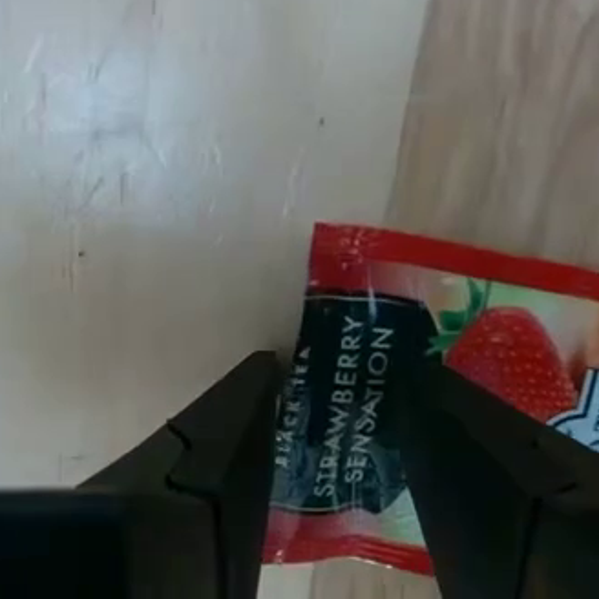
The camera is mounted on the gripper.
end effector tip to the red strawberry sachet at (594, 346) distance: 4 cm
